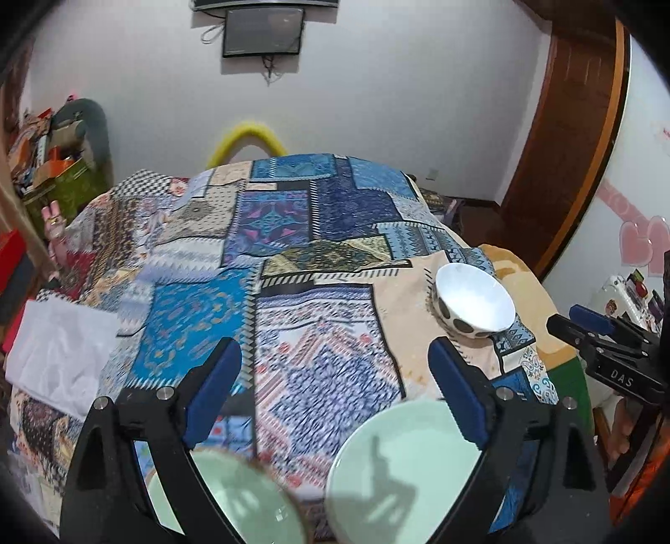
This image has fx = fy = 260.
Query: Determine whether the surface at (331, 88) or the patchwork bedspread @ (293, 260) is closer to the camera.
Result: The patchwork bedspread @ (293, 260), I think.
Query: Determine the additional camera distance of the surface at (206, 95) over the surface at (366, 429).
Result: Something like 78.7cm.
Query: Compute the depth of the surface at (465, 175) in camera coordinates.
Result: It's about 179.8cm away.
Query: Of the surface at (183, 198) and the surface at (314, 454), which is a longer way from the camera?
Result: The surface at (183, 198).
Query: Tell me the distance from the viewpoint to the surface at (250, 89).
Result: About 106.4cm.
